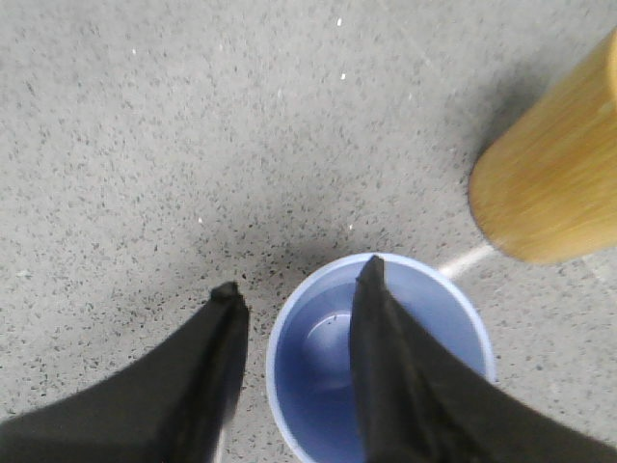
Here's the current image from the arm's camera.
In this photo, does the spot at pixel (x=530, y=40) lie less than 0.6 m from the point the shot was taken from?
[A] No
[B] Yes
-> [B] Yes
Calculate the distance from the spot at pixel (x=530, y=40) to the spot at pixel (x=320, y=318).
[A] 0.087 m
[B] 0.143 m
[C] 0.382 m
[D] 0.233 m
-> [D] 0.233 m
Assess if the spot at pixel (x=320, y=318) is at a larger distance from the camera than the spot at pixel (x=464, y=35).
[A] No
[B] Yes
-> [A] No
From where this photo was taken, how far away is the spot at pixel (x=392, y=125)?
[A] 0.301 m
[B] 0.480 m
-> [A] 0.301 m
What's the camera's distance to the spot at pixel (x=263, y=106)?
[A] 0.166 m
[B] 0.302 m
[C] 0.551 m
[D] 1.006 m
-> [B] 0.302 m
